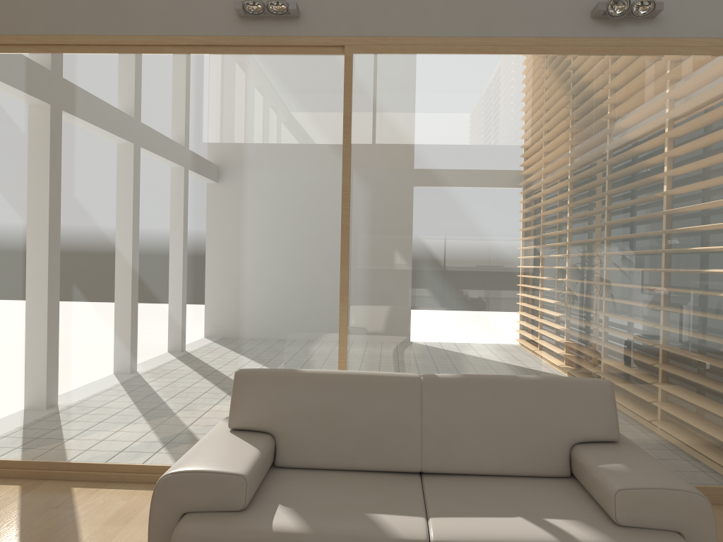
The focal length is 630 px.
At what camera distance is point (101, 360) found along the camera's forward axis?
3.82 metres

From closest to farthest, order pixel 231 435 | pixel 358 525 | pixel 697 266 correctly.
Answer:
1. pixel 358 525
2. pixel 231 435
3. pixel 697 266

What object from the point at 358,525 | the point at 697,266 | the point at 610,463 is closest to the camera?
the point at 358,525

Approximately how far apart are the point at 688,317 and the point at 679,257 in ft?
1.16

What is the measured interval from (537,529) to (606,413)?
804 mm

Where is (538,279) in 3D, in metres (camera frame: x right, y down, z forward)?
(1.04, 0.05, 3.67)

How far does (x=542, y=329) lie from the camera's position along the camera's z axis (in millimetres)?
3676

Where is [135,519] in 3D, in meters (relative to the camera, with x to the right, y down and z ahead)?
(-1.18, 1.29, 3.26)

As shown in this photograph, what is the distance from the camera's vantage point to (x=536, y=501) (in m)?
2.48

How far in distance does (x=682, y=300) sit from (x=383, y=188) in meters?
1.86

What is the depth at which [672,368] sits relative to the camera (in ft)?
12.0

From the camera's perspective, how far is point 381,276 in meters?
3.71

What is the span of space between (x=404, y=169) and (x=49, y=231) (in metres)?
2.20

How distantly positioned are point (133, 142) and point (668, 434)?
362 cm

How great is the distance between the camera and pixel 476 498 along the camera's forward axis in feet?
8.22

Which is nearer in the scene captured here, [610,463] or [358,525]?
[358,525]

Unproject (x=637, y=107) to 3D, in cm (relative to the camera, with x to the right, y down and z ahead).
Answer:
(161, -95, 364)

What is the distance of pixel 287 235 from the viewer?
12.3ft

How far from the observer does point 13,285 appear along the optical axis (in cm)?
384

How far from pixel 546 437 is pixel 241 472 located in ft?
4.41

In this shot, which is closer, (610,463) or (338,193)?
(610,463)

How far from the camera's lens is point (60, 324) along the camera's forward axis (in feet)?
12.6
